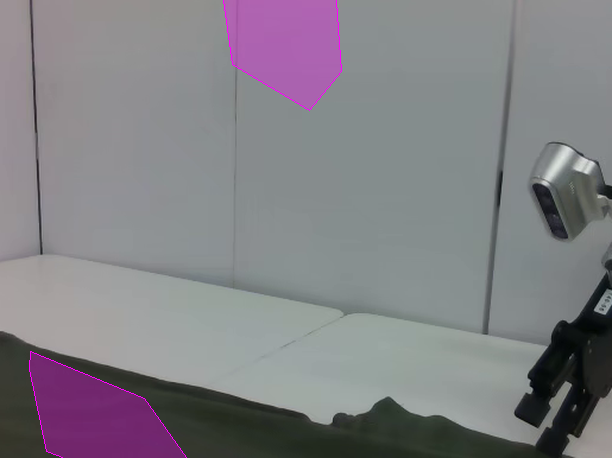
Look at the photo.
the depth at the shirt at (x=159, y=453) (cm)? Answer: 54.7
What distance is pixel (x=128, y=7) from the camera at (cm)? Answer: 108.3
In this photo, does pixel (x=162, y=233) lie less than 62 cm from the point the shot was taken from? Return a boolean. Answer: False
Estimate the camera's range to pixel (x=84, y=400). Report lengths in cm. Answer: 64.1
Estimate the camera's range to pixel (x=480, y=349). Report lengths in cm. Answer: 84.2
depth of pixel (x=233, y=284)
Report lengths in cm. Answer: 108.2
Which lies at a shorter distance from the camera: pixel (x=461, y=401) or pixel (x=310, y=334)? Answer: pixel (x=461, y=401)
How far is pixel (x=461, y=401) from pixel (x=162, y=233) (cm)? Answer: 60.0
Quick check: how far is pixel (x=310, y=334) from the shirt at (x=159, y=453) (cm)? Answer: 35.3
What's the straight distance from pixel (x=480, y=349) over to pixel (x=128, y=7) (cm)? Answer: 70.1
